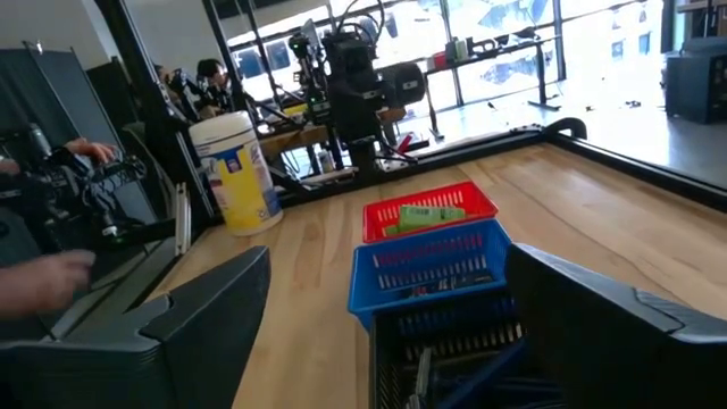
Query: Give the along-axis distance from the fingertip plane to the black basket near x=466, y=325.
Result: Approximately 15.3 cm
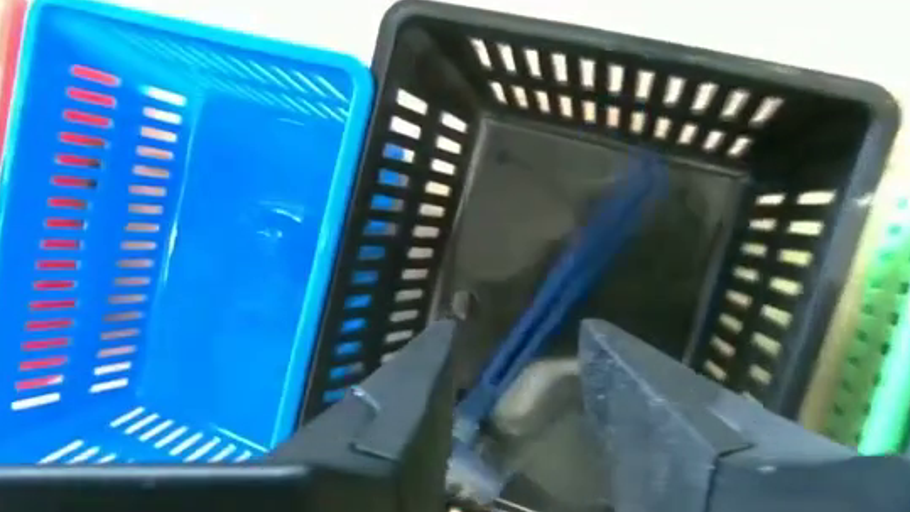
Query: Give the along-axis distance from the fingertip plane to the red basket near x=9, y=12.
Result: Approximately 10.7 cm
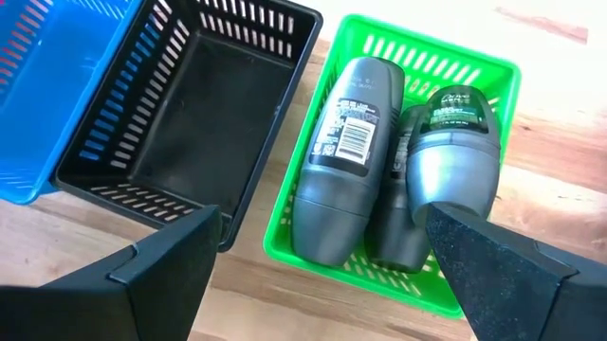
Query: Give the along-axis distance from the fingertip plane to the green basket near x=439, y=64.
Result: Approximately 11.7 cm
